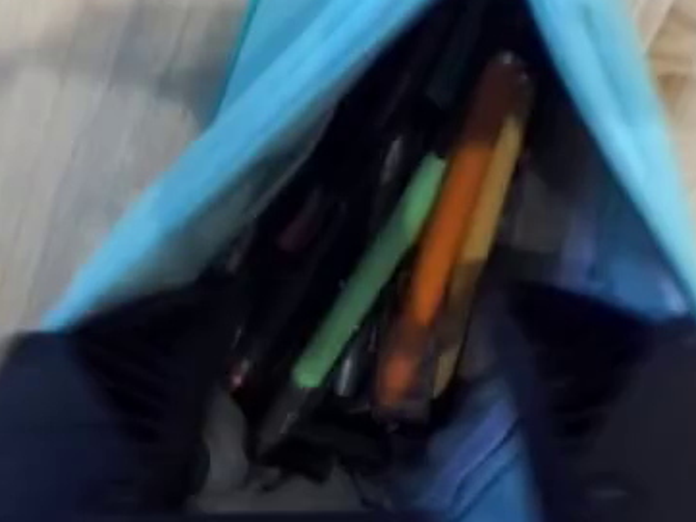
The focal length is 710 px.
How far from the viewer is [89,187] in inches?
9.08

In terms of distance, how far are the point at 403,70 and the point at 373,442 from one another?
12.6cm

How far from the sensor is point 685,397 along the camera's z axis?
128mm

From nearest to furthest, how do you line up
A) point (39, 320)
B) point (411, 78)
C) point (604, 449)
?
point (604, 449), point (411, 78), point (39, 320)

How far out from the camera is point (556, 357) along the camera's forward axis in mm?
151

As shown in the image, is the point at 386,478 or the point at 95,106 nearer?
the point at 95,106

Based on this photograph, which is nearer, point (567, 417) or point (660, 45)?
point (567, 417)

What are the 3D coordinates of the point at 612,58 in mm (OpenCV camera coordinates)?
(66, -51, 175)

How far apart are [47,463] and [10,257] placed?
5.24 inches

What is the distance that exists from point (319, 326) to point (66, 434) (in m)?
0.113

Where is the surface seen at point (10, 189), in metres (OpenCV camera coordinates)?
(-0.109, -0.023, 0.229)

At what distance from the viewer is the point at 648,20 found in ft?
0.749

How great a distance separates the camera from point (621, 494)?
11.2 cm

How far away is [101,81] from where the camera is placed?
221 mm

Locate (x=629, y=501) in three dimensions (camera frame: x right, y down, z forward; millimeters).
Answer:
(44, 38, 111)

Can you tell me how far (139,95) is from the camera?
0.733ft

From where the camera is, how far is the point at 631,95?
0.174 metres

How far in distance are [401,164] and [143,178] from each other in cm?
8.4

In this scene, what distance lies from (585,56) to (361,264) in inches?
3.68

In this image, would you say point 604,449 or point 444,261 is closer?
point 604,449

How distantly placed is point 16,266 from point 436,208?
140 millimetres

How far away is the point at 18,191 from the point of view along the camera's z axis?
0.229 metres

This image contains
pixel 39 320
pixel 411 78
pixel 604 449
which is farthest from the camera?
pixel 39 320
